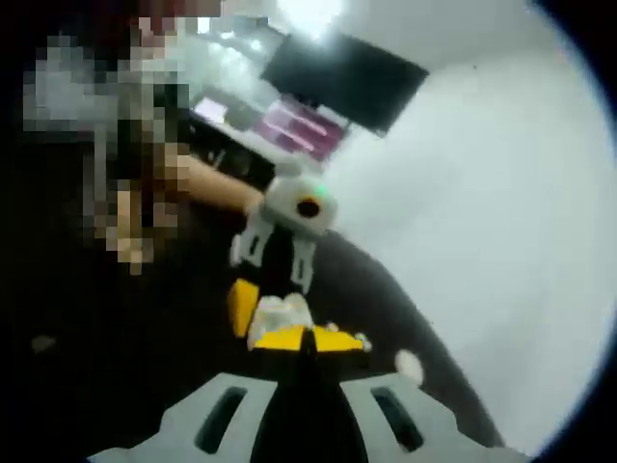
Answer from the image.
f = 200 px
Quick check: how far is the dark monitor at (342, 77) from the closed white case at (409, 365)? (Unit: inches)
approx 34.5 inches
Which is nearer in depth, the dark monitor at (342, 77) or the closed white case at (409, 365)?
Should be the closed white case.
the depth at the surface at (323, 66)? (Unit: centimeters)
I'd estimate 63.2 centimeters.
